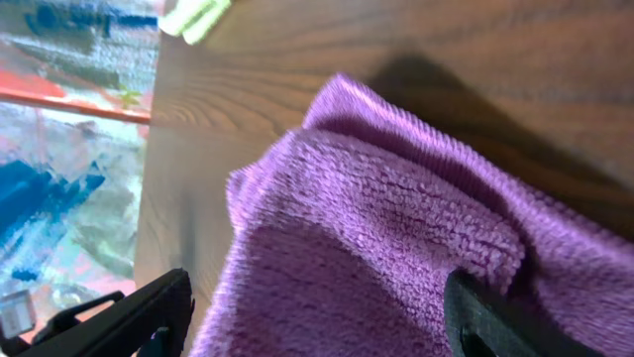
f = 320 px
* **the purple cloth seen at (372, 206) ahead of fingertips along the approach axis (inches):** 1.1
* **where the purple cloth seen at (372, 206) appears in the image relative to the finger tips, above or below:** above
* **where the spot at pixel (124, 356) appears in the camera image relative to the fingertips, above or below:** below
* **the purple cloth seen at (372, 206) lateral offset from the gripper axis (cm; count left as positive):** -2.1
